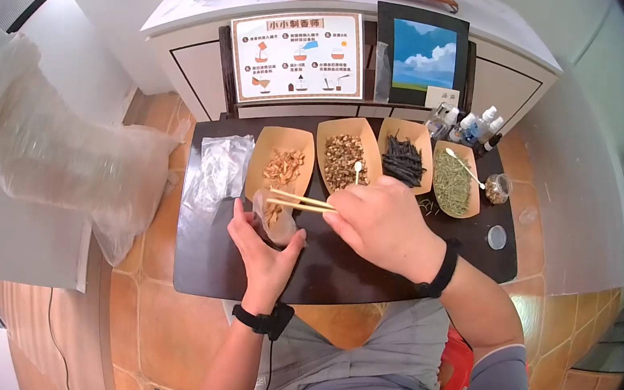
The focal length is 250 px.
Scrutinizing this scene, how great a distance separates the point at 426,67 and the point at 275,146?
40.2cm

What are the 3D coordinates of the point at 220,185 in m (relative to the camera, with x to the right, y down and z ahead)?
(-0.177, -0.019, 0.460)

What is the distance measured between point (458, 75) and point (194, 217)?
69.1 centimetres

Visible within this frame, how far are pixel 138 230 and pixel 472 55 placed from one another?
145.6 centimetres

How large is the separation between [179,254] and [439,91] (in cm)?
69.8

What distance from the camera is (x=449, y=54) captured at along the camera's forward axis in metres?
0.459

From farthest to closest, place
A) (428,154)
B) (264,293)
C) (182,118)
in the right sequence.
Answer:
(182,118) → (428,154) → (264,293)

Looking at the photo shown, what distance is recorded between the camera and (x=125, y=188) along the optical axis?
794 mm

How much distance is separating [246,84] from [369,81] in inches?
11.16

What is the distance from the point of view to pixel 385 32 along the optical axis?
43.9 cm

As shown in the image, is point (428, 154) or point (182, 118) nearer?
point (428, 154)

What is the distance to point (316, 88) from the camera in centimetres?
53.2

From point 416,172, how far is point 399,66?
9.77 inches

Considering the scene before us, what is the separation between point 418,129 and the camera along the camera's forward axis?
1.643 ft

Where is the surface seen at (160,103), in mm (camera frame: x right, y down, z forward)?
(-918, -568, 1247)

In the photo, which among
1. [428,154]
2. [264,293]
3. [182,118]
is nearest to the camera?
[264,293]

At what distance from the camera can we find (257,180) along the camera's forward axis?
1.568ft

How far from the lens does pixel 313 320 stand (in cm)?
97.4

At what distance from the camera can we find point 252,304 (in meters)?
0.357

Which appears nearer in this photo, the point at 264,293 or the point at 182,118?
the point at 264,293

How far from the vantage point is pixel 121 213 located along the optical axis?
82.7 centimetres

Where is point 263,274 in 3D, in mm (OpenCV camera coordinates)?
(-74, 124, 365)
